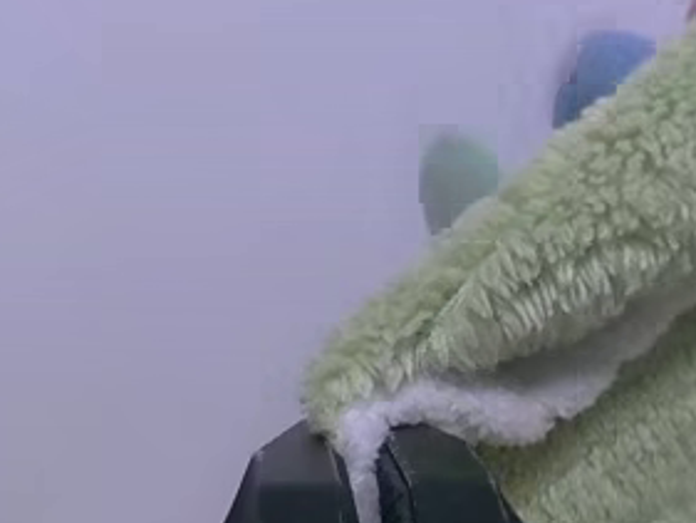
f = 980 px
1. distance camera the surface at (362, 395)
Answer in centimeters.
9.1 cm
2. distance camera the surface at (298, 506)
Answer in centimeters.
7.7 cm
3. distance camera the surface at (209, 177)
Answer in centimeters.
50.8 cm
